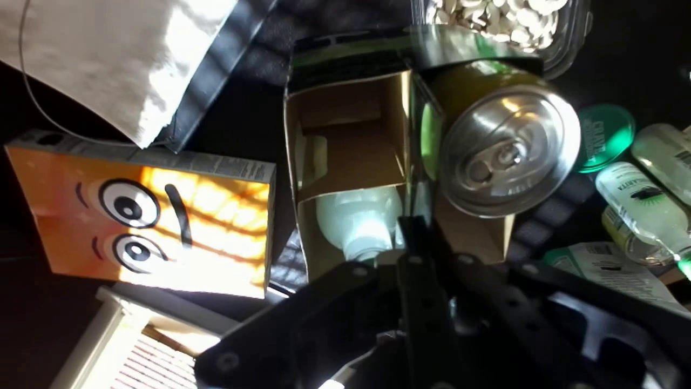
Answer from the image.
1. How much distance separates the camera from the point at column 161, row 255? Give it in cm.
The depth at the point at column 161, row 255 is 50.9 centimeters.
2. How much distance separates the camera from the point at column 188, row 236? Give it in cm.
The depth at the point at column 188, row 236 is 49.0 centimeters.
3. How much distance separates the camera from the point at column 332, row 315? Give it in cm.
The depth at the point at column 332, row 315 is 10.5 centimeters.
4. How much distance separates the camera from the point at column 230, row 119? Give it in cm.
The depth at the point at column 230, row 119 is 45.5 centimeters.
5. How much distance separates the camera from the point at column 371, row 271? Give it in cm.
The depth at the point at column 371, row 271 is 12.0 centimeters.
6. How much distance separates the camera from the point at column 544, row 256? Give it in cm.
The depth at the point at column 544, row 256 is 56.8 centimeters.
